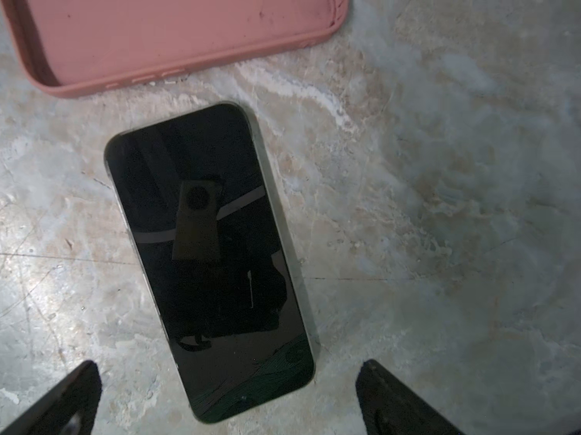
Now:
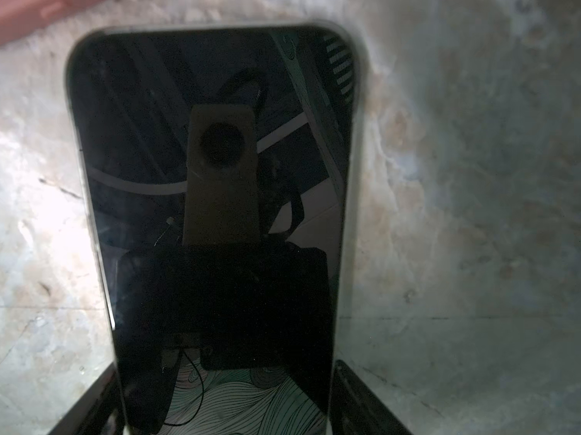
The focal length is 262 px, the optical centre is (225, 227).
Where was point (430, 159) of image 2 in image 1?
[305, 181]
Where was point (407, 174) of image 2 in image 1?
[294, 187]
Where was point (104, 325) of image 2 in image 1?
[106, 274]
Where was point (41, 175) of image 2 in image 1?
[83, 169]
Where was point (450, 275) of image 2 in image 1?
[323, 250]
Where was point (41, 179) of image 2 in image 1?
[82, 172]
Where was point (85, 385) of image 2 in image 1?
[83, 322]
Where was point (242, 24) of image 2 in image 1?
[208, 103]
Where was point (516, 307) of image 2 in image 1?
[362, 273]
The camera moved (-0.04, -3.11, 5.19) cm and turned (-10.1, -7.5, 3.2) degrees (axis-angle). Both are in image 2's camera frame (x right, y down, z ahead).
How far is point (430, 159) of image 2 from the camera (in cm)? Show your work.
Match in image 1: (305, 181)
Lens distortion: small
With the camera's turn undone = (305, 181) rotated by (10.1, 7.5, -3.2) degrees = (345, 121)
Parallax in x = 345 - 430 = -85 px
Pixels from centre = 345 - 225 = 120 px
Depth = (focal length * move right - pixels from centre * move ahead) / parallax = (262 * (-0.04) - 120 * 5.19) / (-85) = (-10.48 - 622.8) / (-85) = -633.28 / (-85) = 7.5 cm
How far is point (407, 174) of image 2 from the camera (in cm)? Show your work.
Match in image 1: (294, 187)
Lens distortion: small
With the camera's turn undone = (294, 187) rotated by (10.1, 7.5, -3.2) degrees = (333, 130)
Parallax in x = 333 - 407 = -74 px
Pixels from centre = 333 - 225 = 108 px
Depth = (focal length * move right - pixels from centre * move ahead) / parallax = (262 * (-0.04) - 108 * 5.19) / (-74) = (-10.48 - 560.52) / (-74) = -571 / (-74) = 7.7 cm
